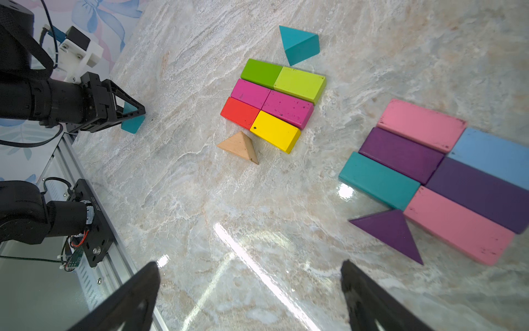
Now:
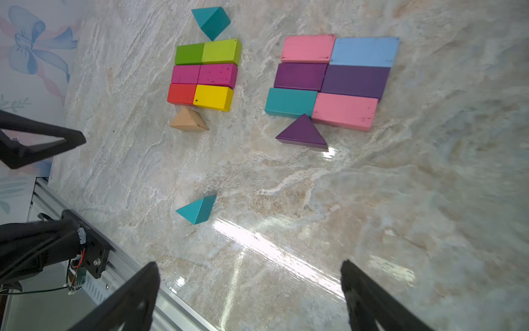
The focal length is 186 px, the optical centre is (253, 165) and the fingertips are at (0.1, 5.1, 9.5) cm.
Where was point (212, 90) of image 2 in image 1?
[277, 124]
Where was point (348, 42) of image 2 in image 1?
[484, 139]
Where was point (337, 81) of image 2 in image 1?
[454, 183]
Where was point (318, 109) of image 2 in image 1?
[415, 207]
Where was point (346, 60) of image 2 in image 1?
[474, 161]
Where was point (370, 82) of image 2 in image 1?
[508, 205]
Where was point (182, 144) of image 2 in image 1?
[223, 167]
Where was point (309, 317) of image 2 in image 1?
out of view
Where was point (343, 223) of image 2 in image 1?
out of view
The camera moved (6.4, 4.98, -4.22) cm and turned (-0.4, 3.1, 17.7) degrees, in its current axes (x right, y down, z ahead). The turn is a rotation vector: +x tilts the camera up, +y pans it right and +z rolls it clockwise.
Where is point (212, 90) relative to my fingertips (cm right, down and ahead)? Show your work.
Match in image 1: (277, 124)
Lens distortion: small
With the camera's turn undone = (277, 124) rotated by (0.4, -3.1, -17.7) degrees = (253, 119)
Shift in x = 253 − 212 = 41 px
Pixels from centre = 253 − 253 = 0 px
Depth = (focal length × move right − pixels from centre × move ahead) ÷ shift = (186 × 6.4 − 0 × (-4.22)) ÷ 41 = (1190.4 − 0) ÷ 41 = 1190.4 ÷ 41 = 29.0 cm
Right of the camera ≈ -6.3 cm
Down from the camera ≈ -11.0 cm
From the fingertips = (right, down, depth) − fingertips = (-6.3, -11.0, 29.0) − (0.1, 5.1, 9.5) = (-6.4, -16.1, 19.5) cm
Between the fingers? no
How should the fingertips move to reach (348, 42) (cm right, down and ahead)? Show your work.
Match in image 1: (484, 139)
Lens distortion: small
With the camera's turn undone = (484, 139) rotated by (0.4, -3.1, -17.7) degrees = (443, 76)
Shift in x = 443 − 348 = 95 px
Pixels from centre = 443 − 253 = 190 px
Depth = (focal length × move right − pixels from centre × move ahead) ÷ shift = (186 × 6.4 − 190 × (-4.22)) ÷ 95 = (1190.4 − (-801.8)) ÷ 95 = 1992.2 ÷ 95 = 21.0 cm
Right of the camera ≈ 10.9 cm
Down from the camera ≈ -13.0 cm
From the fingertips = (right, down, depth) − fingertips = (10.9, -13.0, 21.0) − (0.1, 5.1, 9.5) = (10.8, -18.1, 11.5) cm
Between the fingers? no
